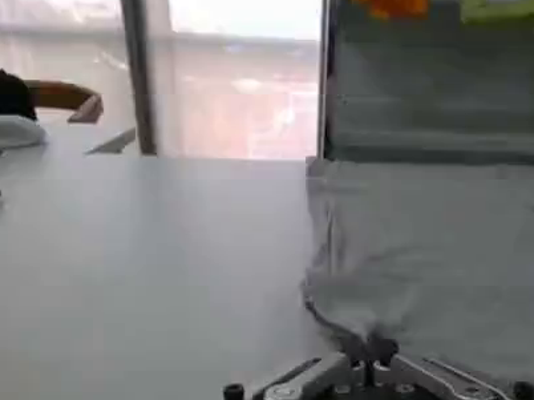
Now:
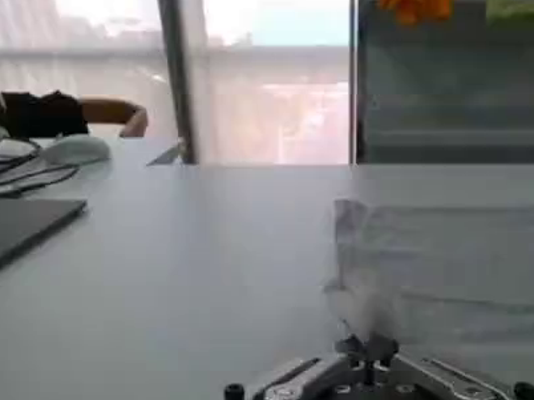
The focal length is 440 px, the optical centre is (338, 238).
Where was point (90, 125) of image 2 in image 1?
[38, 109]
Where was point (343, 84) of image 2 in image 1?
[312, 80]
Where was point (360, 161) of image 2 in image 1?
[328, 158]
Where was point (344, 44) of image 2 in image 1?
[315, 40]
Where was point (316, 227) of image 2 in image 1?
[269, 230]
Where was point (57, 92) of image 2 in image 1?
[1, 71]
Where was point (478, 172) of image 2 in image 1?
[450, 175]
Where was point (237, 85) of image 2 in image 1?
[201, 76]
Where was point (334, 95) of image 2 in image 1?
[303, 92]
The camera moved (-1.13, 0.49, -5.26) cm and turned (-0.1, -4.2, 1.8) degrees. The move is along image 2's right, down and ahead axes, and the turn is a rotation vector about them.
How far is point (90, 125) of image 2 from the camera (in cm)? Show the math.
Same point in image 1: (38, 109)
Lens distortion: small
Corrected for the turn = (38, 109) rotated by (0.1, 4.2, -1.8) degrees = (79, 123)
Parallax in x = 79 - 90 = -11 px
Pixels from centre = 79 - 338 = -259 px
Depth = (focal length · move right - pixels from centre · move ahead) / parallax = (440 · (-1.13) - (-259) · (-5.26)) / (-11) = (-497.2 - 1362.34) / (-11) = -1859.54 / (-11) = 169.0 cm
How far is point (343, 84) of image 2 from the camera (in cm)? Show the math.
Same point in image 1: (312, 80)
Lens distortion: small
Corrected for the turn = (312, 80) rotated by (0.1, 4.2, -1.8) degrees = (339, 80)
Parallax in x = 339 - 343 = -4 px, too small to triangulate
Estimated depth ≈ 168.7 cm
